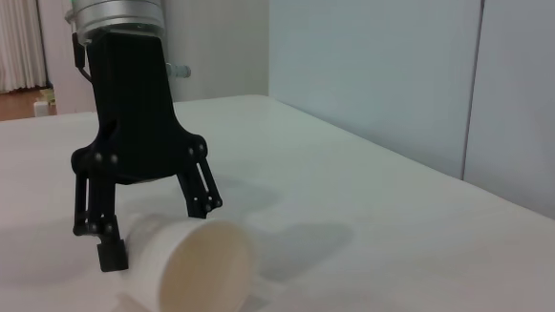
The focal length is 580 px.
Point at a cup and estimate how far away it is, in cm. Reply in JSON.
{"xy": [191, 275], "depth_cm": 33.6}
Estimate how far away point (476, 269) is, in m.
0.433
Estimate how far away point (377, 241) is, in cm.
47.1
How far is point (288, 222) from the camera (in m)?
0.501
